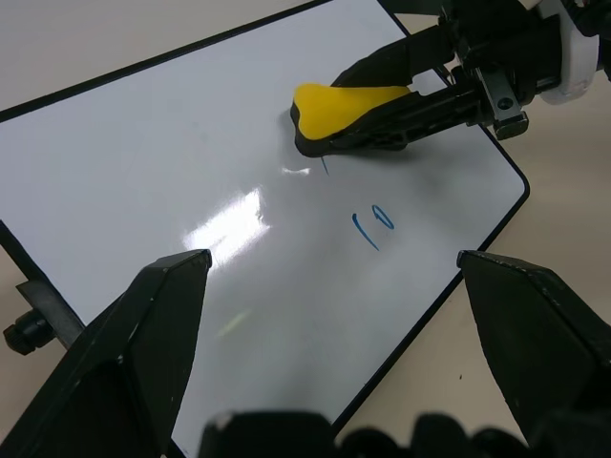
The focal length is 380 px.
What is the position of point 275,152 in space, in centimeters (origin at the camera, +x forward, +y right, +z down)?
(20.7, -1.6, -4.3)

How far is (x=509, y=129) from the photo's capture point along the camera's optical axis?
0.525 ft

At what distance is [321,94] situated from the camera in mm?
198

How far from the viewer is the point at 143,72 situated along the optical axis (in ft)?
0.634

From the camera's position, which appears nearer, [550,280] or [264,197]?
[550,280]

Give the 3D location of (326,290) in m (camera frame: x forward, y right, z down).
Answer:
(0.192, 0.011, 0.030)

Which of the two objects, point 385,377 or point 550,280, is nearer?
point 550,280

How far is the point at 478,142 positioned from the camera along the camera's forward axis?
0.895 feet

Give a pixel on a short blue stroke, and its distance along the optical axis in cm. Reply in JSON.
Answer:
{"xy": [324, 165], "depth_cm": 21.6}

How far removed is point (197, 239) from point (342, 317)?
8.1 cm

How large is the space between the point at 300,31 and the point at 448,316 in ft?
0.648

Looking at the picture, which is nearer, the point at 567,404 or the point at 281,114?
the point at 567,404

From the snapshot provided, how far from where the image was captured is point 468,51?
0.566ft

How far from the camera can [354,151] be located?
0.227m

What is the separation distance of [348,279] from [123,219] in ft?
0.368

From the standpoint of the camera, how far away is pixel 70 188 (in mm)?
163

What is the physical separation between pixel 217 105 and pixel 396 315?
5.84 inches

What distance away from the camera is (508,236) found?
10.02 inches
